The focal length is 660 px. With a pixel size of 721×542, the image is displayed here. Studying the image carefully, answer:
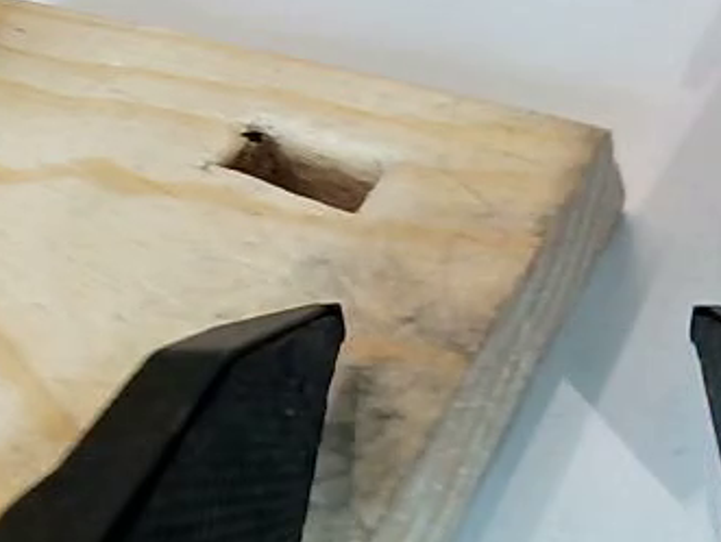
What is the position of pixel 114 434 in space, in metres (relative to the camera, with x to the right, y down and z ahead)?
(-0.022, 0.015, 0.067)

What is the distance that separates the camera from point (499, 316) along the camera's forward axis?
105mm

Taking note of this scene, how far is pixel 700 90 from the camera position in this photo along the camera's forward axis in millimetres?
146

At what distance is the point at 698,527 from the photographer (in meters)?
0.095

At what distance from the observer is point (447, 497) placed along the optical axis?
0.345ft

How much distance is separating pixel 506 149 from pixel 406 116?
0.026 metres

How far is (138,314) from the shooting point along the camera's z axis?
0.416ft

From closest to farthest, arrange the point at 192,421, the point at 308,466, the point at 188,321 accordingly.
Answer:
the point at 192,421, the point at 308,466, the point at 188,321

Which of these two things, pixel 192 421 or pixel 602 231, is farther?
pixel 602 231

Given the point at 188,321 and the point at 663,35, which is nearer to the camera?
the point at 188,321

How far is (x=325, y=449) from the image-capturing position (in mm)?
102

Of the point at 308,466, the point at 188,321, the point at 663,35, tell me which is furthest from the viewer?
the point at 663,35

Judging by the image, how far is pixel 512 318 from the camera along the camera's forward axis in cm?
10.9

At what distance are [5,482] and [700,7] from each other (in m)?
0.182

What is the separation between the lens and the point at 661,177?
0.136 metres

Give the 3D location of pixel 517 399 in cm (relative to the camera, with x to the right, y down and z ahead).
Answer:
(2.8, 2.4, 11.7)

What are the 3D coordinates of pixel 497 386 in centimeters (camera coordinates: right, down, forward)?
(2.3, 2.0, 11.0)

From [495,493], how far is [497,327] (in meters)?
0.030

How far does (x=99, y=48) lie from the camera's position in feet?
0.625

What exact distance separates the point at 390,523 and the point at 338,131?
8.3 cm

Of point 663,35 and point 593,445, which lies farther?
point 663,35
